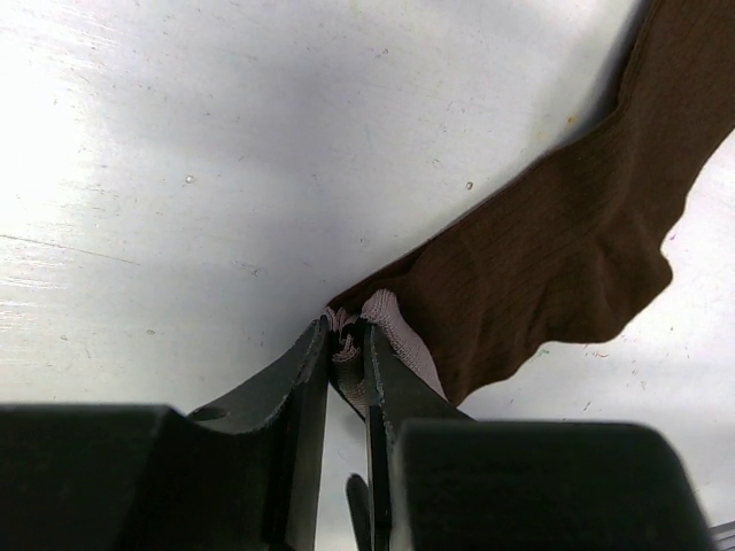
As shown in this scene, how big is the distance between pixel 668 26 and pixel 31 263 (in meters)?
0.203

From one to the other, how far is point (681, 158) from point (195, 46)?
0.592 ft

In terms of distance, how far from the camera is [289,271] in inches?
5.58

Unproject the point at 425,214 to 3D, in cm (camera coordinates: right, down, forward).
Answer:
(2.0, -2.2, 15.0)

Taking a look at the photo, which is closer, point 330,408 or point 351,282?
point 351,282

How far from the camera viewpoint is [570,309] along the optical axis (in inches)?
7.38

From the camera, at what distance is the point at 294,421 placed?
0.258 ft

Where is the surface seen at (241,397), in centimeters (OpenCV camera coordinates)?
(-2.3, 2.2, 8.4)

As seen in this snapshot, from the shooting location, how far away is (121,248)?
0.119 m

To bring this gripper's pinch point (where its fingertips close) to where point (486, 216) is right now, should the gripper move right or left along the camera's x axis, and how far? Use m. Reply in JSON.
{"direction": "right", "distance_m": 0.048}

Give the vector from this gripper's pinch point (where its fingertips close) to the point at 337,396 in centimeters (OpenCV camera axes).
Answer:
(-0.5, 2.8, 2.6)

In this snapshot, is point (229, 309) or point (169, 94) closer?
point (169, 94)

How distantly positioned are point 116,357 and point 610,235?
182 mm

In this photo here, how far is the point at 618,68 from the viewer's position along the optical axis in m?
0.151

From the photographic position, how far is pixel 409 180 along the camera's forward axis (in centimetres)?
14.2

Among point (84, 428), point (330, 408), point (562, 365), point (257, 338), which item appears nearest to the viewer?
point (84, 428)

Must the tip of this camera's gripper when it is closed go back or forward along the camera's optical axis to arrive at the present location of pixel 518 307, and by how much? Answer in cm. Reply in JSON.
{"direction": "forward", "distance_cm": 3.0}

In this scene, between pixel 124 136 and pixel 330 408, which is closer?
pixel 124 136

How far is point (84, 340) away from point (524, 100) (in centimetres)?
15.2

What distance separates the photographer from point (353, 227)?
14.3 centimetres

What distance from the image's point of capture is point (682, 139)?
17.2 centimetres

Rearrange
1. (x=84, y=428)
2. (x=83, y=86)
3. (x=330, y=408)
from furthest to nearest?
(x=330, y=408)
(x=83, y=86)
(x=84, y=428)

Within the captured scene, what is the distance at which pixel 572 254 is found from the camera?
17.4 centimetres

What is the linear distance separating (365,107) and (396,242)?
1.79 inches

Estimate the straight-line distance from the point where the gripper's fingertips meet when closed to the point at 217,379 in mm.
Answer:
47

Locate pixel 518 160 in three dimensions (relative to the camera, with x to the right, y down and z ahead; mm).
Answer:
(53, -41, 154)

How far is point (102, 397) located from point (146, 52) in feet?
0.331
